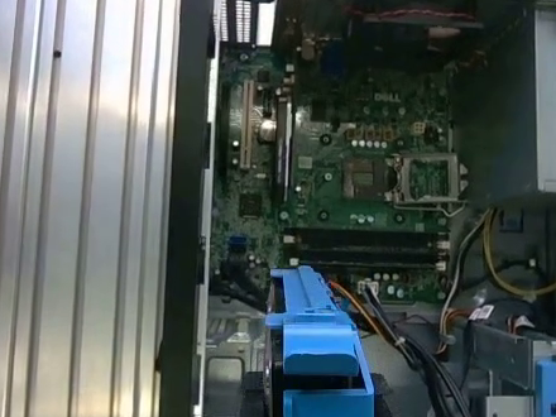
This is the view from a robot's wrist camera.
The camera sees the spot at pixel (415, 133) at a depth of 496mm.
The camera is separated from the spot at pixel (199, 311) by 322mm.
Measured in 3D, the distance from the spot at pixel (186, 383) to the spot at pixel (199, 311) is 45mm.
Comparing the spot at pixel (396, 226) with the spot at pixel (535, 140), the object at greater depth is the spot at pixel (396, 226).
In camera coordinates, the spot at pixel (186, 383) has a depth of 314mm.
